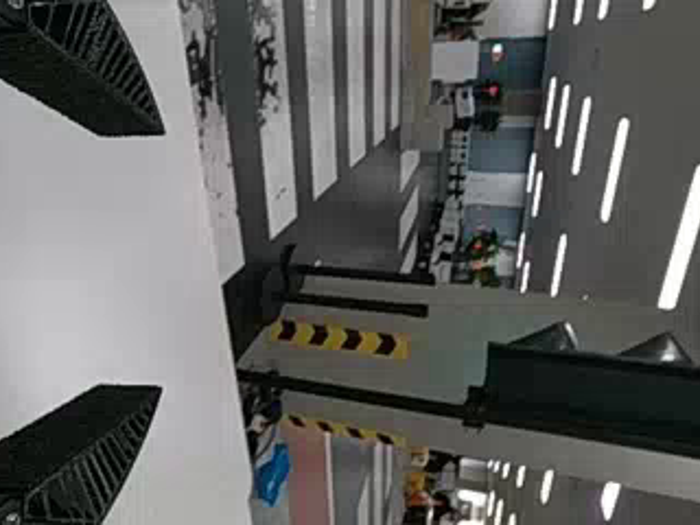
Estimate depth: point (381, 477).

About 24.9 feet

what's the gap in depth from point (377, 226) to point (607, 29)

About 4.4 feet

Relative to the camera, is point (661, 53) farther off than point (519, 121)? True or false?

False

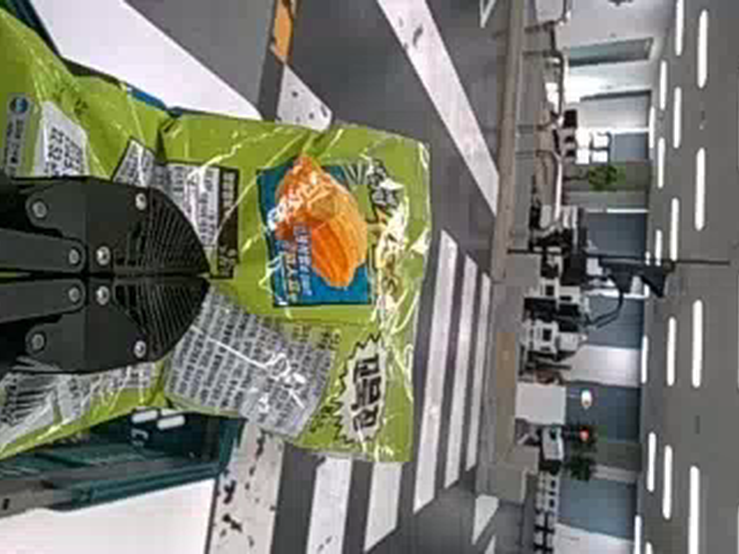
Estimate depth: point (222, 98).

About 1.9 feet

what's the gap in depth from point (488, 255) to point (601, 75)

About 23.5 feet

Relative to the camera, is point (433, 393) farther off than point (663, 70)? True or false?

False

